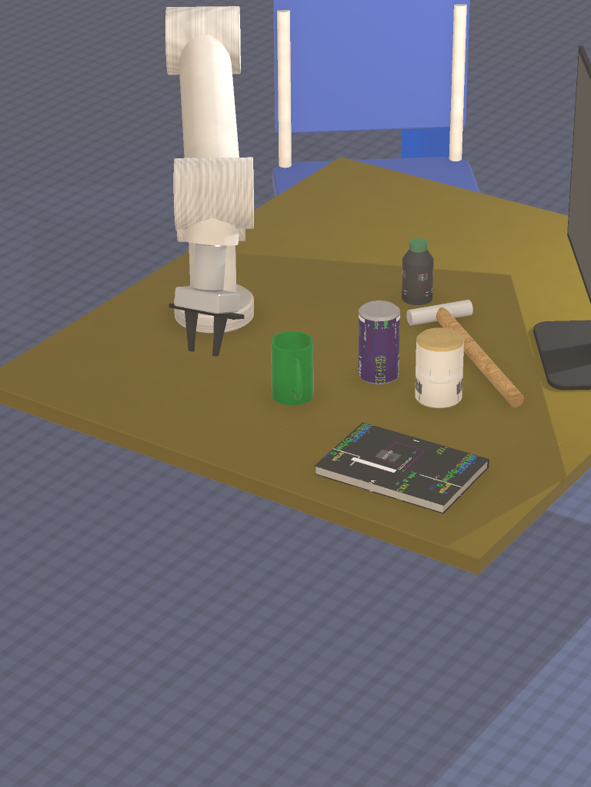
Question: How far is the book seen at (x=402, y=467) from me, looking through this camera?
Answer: 320 cm.

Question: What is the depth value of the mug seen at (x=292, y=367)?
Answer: 336 cm.

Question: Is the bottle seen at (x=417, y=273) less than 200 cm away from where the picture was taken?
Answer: No.

